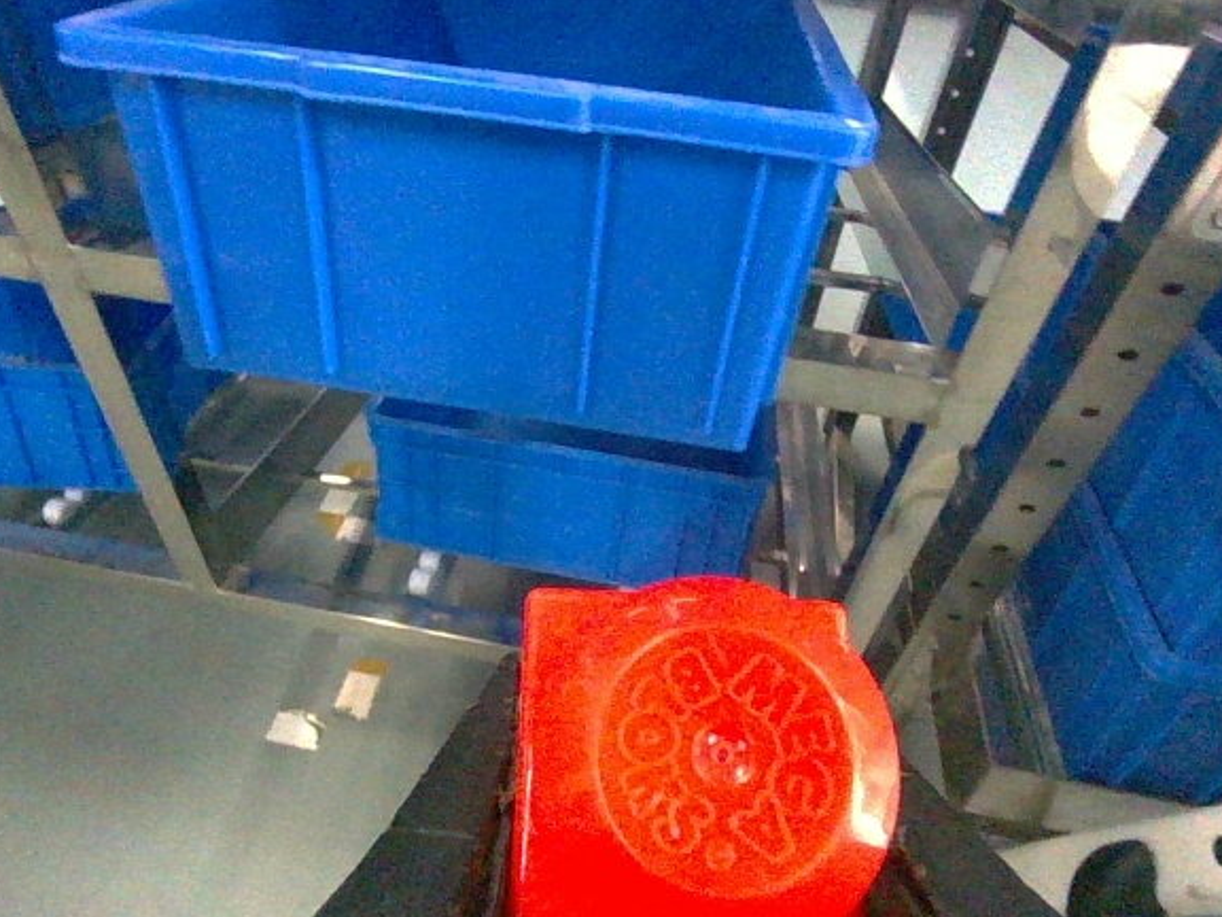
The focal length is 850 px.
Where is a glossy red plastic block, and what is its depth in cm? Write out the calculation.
Position in the image: (707, 750)
Edges: (519, 757), (898, 778)
Size in the image = sqrt((898 - 519)**2 + (778 - 757)**2) = 380 px
Real size ~ 3.1 cm
Distance from the camera = focal length * real size / size in the image = 850 * 3.1 / 380 = 6.9 cm
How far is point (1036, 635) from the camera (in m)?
0.84
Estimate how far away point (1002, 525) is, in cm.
69.8
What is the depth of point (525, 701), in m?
0.07
